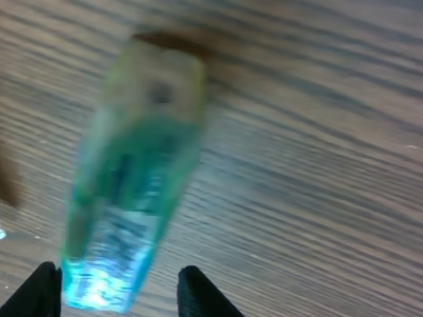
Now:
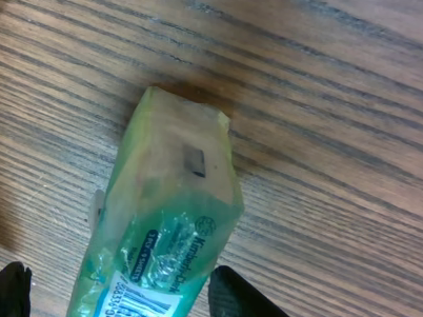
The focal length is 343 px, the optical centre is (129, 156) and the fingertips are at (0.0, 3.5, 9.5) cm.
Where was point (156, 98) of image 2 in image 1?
[134, 47]
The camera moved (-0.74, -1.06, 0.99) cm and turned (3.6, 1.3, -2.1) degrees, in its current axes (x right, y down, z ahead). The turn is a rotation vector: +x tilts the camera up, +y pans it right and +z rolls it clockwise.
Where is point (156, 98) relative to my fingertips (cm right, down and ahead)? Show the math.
Match in image 1: (134, 47)
Lens distortion: small
With the camera's turn undone = (134, 47) rotated by (-3.6, -1.3, 2.1) degrees = (130, 70)
Disparity in y = 70 - 98 = -28 px
Pixels from centre = 70 - 156 = -86 px
Depth = (focal length * move down - pixels from centre * move ahead) / disparity = (343 * (-1.06) - (-86) * 0.99) / (-28) = (-363.58 - (-85.14)) / (-28) = -278.44 / (-28) = 9.9 cm
Right of the camera = (x - centre x) * depth / focal length = (156 - 129) * 9.9 / 343 = 0.8 cm
Down from the camera = (y - centre y) * depth / focal length = (98 - 156) * 9.9 / 343 = -1.7 cm
Offset = (right, down, depth) - fingertips = (0.8, -1.7, 9.9) - (0.0, 3.5, 9.5) = (0.8, -5.2, 0.4) cm
Between the fingers? no
